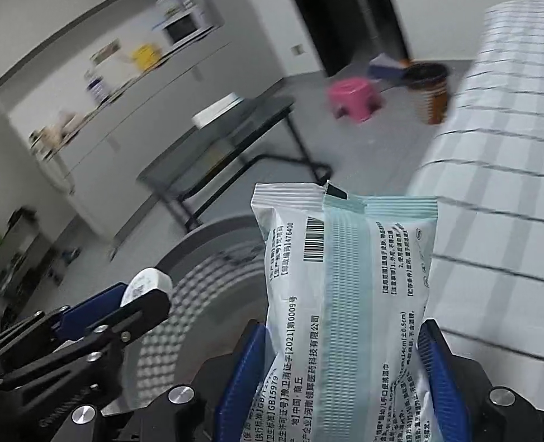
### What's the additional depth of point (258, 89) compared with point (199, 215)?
Approx. 0.89 m.

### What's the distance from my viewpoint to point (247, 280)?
Approx. 0.43 m.

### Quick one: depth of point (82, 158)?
Approx. 2.04 m.

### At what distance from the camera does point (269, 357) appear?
Approx. 0.10 m.

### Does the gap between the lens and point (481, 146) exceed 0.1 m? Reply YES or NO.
YES.

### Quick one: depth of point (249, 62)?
Approx. 2.76 m.

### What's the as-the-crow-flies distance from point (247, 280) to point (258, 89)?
Approx. 2.76 m.

